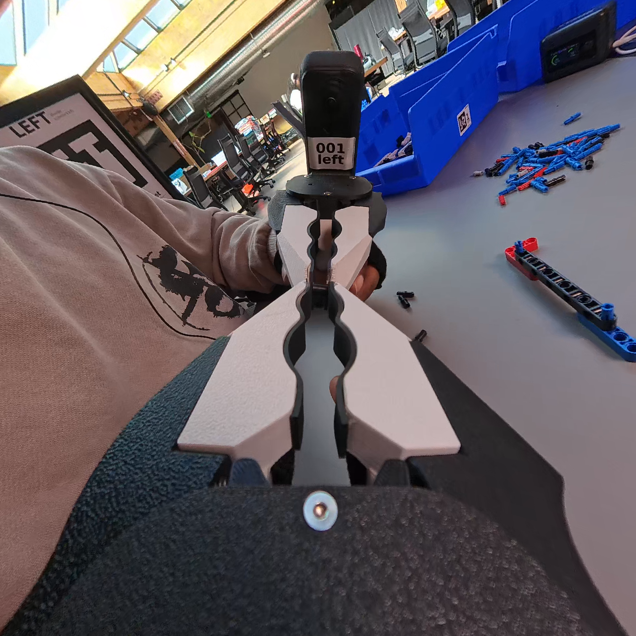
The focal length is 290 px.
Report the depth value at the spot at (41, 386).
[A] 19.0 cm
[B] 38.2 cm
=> A
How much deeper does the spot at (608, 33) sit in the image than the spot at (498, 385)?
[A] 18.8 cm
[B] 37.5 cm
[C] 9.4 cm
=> A
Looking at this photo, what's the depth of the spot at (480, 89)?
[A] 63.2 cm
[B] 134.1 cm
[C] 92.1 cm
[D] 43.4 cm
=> D
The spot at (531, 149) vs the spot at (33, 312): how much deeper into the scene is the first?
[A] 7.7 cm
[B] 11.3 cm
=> B
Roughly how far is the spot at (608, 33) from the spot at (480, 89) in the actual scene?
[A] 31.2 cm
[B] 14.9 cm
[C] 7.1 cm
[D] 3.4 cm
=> B
